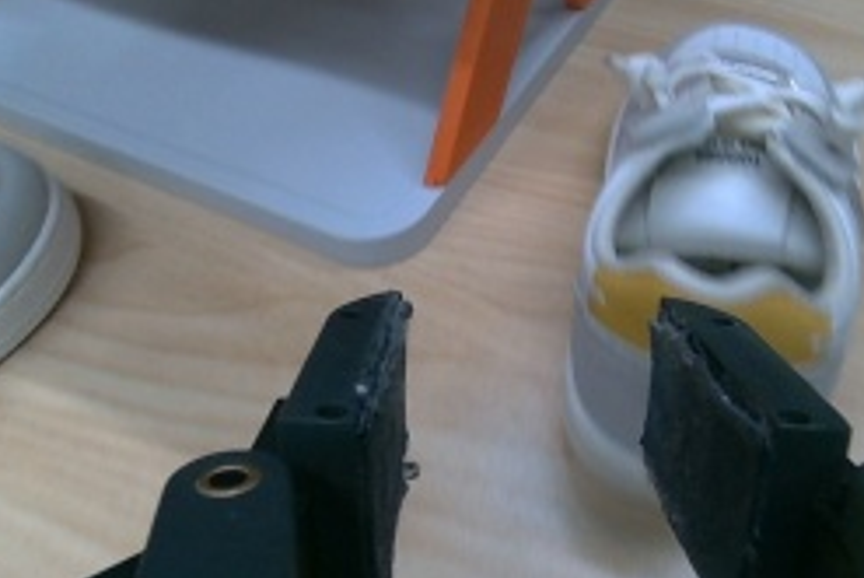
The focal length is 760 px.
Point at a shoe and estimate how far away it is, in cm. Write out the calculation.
Location: (729, 218)
Edge pixels: (589, 233), (858, 277)
Apparent size = √((858 − 589)² + (277 − 233)²) = 273 px
Real size ≈ 5.8 cm
Depth = focal length × real size / apparent size = 760 × 5.8 / 273 = 16.1 cm
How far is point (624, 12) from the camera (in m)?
0.30
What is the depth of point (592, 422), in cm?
17.4
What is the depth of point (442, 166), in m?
0.23
